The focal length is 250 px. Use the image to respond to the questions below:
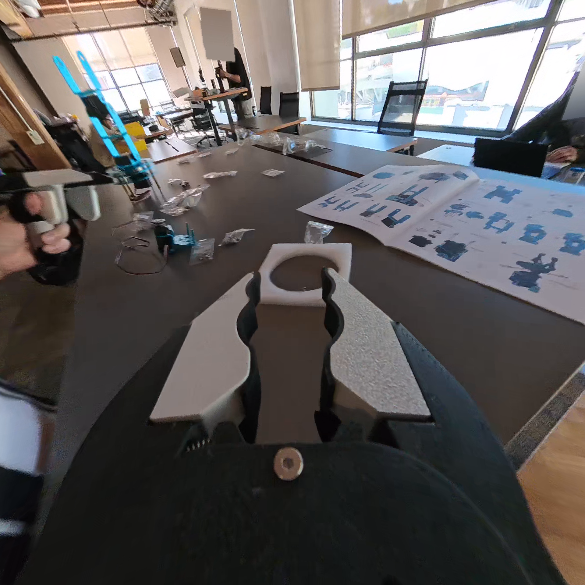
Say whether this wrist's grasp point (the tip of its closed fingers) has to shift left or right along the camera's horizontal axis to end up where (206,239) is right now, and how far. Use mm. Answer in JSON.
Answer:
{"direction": "left", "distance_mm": 152}

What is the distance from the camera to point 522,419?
176mm

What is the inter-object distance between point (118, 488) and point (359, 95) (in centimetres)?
527.8

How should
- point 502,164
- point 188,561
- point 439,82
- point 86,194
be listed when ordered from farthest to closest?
point 439,82, point 502,164, point 86,194, point 188,561

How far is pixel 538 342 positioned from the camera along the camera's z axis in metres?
0.216

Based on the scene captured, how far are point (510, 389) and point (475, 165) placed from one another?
5.335 ft

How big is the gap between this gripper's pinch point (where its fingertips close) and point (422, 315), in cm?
17.4

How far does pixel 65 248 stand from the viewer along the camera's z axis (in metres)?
0.352

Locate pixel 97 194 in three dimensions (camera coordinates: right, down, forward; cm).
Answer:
(-61.2, -30.7, 77.0)

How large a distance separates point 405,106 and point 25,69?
23.540 ft

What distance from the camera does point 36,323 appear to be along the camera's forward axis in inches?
80.62

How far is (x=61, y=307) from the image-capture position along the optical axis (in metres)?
2.156

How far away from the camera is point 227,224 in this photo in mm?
478

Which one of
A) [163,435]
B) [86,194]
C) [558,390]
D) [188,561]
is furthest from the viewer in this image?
[86,194]

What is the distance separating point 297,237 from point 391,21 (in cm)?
447.0

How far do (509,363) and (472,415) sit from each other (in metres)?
0.201

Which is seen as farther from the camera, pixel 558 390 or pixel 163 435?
pixel 558 390

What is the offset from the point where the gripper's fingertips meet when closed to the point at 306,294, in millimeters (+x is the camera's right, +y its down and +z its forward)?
(18, 15, 131)

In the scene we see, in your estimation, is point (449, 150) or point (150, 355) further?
point (449, 150)

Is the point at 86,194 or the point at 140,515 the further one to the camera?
the point at 86,194

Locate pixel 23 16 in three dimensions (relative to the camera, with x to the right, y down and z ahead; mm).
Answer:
(-5071, -5215, 4634)

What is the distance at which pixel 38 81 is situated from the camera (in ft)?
16.142

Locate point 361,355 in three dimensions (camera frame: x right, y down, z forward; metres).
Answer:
(0.022, 0.020, 0.080)

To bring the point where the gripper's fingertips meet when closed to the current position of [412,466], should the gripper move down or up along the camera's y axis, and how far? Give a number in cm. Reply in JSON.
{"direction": "down", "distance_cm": 4.8}

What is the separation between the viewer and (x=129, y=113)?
4.713 m

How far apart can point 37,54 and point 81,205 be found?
785.1cm

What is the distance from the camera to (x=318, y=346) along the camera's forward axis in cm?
24.6
